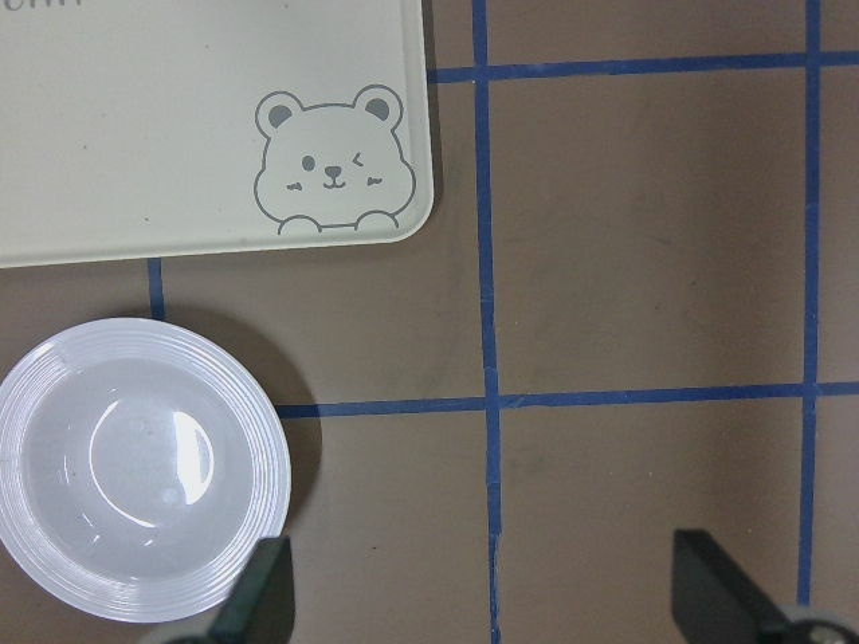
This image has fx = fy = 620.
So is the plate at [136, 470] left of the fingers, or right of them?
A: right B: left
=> B
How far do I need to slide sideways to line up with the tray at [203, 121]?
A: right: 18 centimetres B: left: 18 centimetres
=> B
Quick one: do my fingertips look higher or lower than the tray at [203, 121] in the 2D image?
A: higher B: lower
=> B
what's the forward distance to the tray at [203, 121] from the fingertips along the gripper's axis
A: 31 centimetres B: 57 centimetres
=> A
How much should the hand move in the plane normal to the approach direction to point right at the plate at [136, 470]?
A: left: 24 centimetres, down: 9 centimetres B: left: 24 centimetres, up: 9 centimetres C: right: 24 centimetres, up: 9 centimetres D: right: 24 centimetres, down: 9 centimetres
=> A
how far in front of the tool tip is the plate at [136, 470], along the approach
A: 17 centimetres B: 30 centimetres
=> B
